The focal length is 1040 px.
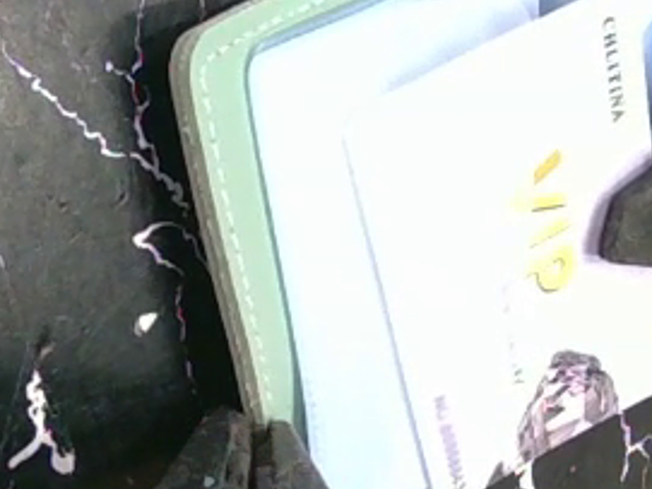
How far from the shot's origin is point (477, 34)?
0.158 m

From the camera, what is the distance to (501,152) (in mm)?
164

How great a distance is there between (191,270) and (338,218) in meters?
0.022

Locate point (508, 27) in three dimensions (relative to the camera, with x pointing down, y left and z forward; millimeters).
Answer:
(-33, -28, 163)

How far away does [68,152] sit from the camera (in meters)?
0.122

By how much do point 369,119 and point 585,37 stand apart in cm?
4.7

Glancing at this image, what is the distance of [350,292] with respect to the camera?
0.494 ft

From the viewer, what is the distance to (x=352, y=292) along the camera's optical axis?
0.151m

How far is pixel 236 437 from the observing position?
0.437ft

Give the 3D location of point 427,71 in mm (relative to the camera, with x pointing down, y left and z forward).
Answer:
(-24, -14, 151)

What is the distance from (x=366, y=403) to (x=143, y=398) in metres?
0.037

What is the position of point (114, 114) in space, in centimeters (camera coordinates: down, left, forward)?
(-1.6, 2.6, 12.6)

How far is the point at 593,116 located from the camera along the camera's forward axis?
0.176 m

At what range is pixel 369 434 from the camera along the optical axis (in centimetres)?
16.3

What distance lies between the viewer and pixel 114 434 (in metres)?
0.138
